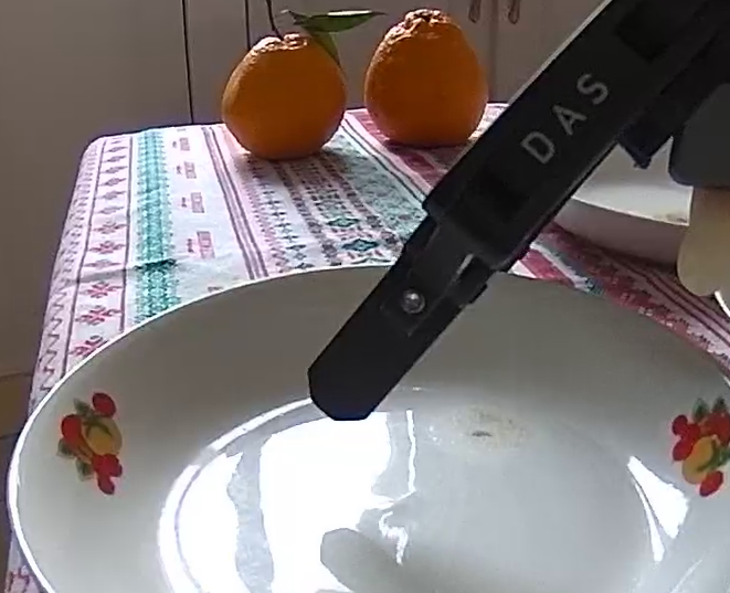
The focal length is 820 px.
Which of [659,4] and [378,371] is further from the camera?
[378,371]

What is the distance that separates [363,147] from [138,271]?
23.6 centimetres

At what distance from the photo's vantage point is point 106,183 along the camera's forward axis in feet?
1.609

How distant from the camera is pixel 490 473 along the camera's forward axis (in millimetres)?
203

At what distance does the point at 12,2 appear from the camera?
0.996m

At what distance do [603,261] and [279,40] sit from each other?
25.8cm

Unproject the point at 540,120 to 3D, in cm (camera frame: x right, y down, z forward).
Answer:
(3.3, -3.4, 15.2)

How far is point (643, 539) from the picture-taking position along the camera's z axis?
17.6 cm

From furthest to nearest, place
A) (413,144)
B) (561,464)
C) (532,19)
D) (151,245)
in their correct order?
1. (532,19)
2. (413,144)
3. (151,245)
4. (561,464)

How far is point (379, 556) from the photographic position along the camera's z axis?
0.589ft

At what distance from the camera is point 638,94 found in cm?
15.1

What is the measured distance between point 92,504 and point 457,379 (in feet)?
0.365

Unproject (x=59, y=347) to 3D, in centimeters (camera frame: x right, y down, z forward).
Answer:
(-11.5, 1.6, 29.5)

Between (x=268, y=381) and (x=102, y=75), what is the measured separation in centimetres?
96.5

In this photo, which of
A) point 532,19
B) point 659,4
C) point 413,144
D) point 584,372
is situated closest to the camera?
point 659,4

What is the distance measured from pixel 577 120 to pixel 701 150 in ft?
0.200

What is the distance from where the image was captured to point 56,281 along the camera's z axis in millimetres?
364

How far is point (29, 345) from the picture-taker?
1.198 m

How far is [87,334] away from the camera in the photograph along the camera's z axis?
0.301 meters

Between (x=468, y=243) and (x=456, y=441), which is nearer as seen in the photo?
(x=468, y=243)

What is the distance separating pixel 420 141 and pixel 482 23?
30.24 inches

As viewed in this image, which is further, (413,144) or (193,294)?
(413,144)

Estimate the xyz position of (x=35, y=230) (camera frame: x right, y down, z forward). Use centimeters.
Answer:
(-47.6, -11.0, 113.4)
